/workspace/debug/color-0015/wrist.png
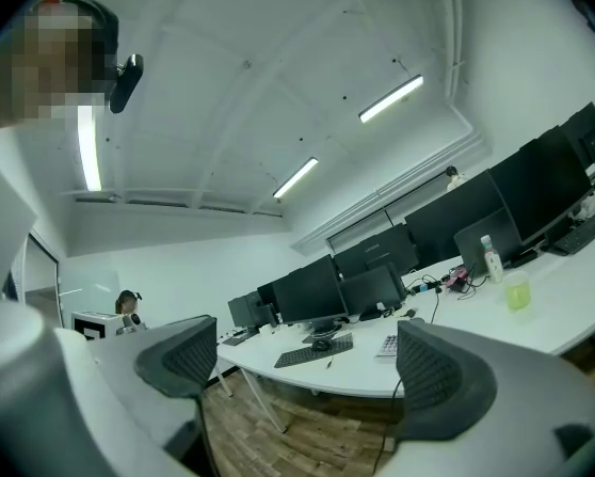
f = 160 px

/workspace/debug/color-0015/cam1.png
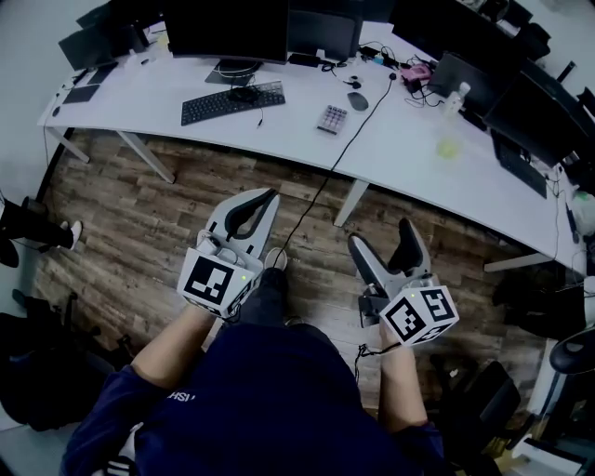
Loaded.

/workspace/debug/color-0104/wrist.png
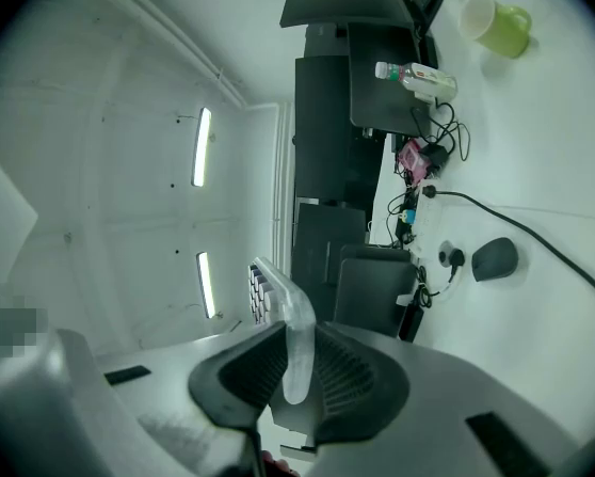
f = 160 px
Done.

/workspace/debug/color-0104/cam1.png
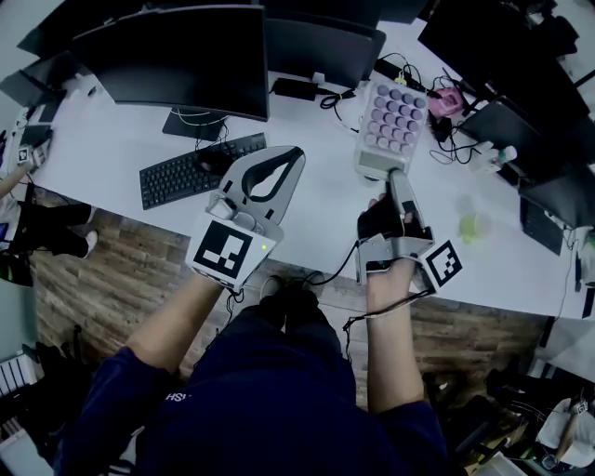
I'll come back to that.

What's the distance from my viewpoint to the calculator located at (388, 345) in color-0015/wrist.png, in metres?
approximately 0.5 meters
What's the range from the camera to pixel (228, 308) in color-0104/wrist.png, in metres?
approximately 3.6 meters
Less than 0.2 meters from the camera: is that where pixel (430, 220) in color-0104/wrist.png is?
no
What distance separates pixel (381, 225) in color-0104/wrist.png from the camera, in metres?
approximately 0.8 meters
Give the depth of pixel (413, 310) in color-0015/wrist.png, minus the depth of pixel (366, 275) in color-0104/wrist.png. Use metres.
0.2 meters
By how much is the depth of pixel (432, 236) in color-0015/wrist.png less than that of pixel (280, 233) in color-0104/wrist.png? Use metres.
2.4 meters
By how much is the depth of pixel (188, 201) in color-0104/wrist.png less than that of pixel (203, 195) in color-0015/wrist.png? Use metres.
0.7 meters
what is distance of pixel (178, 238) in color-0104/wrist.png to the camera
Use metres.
approximately 2.3 meters
